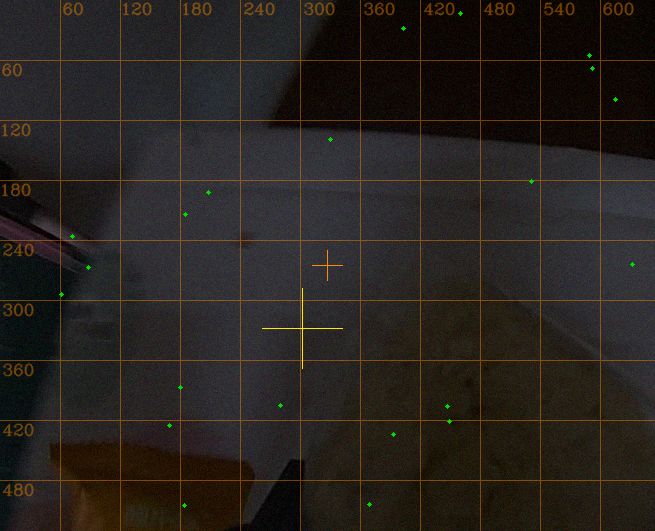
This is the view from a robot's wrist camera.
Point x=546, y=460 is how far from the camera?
Around 8.9 cm.
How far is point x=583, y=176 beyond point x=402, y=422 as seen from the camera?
Around 18.3 cm.
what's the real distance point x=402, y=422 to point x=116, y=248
Around 39.1 cm.
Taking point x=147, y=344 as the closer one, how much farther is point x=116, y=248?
Around 6.0 cm.
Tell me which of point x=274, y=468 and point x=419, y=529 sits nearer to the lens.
Point x=419, y=529.
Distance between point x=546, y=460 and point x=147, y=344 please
Around 33.8 cm.
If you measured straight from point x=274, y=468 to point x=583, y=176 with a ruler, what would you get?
Around 21.9 cm.
